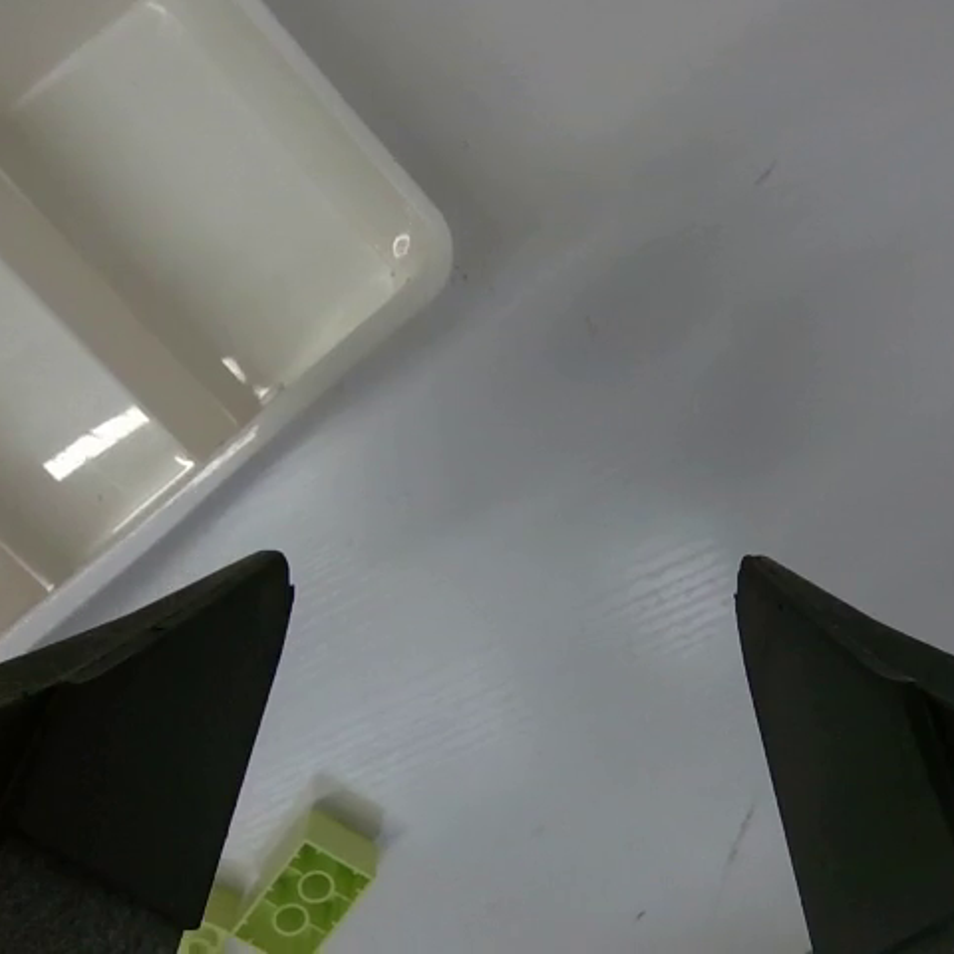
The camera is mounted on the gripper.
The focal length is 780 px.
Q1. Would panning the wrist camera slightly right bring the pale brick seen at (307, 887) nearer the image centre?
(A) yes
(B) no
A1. B

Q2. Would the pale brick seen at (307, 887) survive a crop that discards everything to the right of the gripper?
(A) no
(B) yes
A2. B

